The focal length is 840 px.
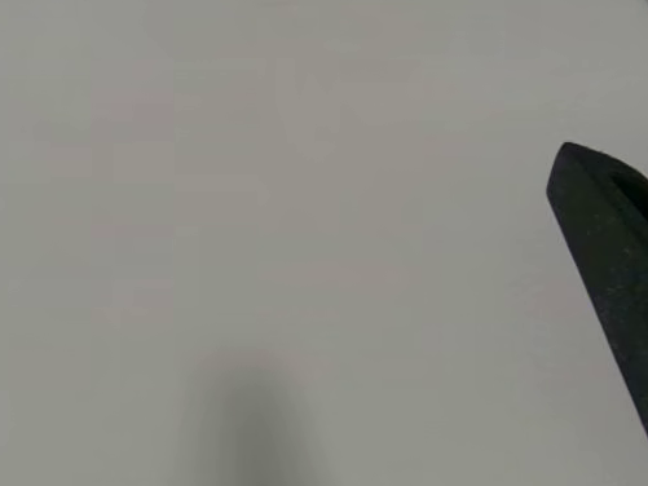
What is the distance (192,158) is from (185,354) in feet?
0.233

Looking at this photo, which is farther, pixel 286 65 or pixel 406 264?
pixel 286 65

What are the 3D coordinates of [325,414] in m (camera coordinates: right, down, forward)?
(-0.001, 0.040, 0.202)

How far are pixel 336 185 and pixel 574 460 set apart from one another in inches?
3.81

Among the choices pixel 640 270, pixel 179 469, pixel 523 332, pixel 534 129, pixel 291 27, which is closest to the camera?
pixel 640 270

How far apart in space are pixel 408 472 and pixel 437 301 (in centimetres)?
5.0

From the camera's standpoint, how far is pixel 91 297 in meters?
0.216

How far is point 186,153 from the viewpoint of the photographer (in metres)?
0.255

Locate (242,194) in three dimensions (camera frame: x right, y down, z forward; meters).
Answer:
(-0.025, -0.014, 0.246)

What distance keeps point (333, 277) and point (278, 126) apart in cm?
6.2

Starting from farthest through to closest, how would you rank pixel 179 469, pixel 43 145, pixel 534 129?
1. pixel 534 129
2. pixel 43 145
3. pixel 179 469

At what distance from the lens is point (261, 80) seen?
282 mm

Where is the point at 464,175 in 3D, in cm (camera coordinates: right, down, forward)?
(4.1, -2.1, 26.1)

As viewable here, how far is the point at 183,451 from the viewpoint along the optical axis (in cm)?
19.2

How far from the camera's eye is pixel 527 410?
0.210m

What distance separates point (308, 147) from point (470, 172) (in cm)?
4.9

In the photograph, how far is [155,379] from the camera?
0.665 feet

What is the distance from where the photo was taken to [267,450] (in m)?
0.194

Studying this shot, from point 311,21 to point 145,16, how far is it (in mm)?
61

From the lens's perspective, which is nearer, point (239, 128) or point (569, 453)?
point (569, 453)

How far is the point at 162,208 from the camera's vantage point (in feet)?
0.786

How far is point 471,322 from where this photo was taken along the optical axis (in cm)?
22.5
